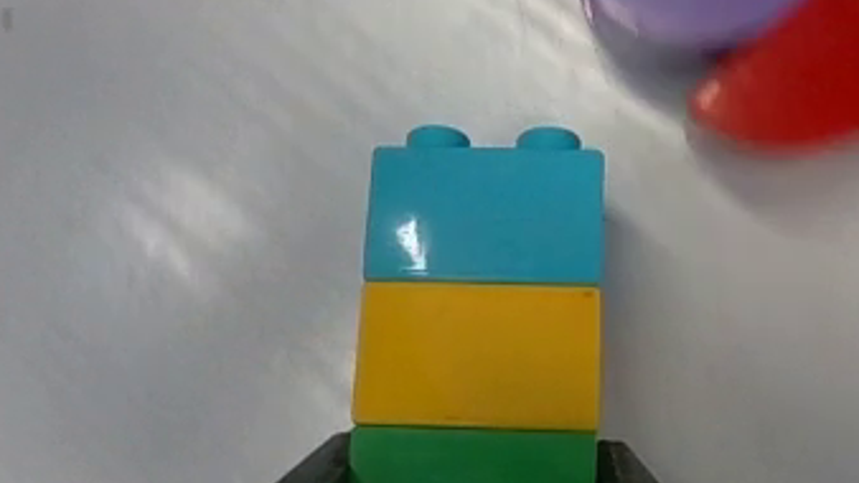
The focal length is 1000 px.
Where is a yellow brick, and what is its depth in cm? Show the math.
Position in the image: (451, 354)
Opposite edges: (360, 352), (599, 358)
Size in pixels = √((599 − 360)² + (358 − 352)²) = 239 px
True size ≈ 3.1 cm
Distance = focal length × true size ÷ size in pixels = 1000 × 3.1 ÷ 239 = 13.0 cm
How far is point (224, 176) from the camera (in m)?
0.17
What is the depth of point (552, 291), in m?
0.13
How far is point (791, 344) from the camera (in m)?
0.16
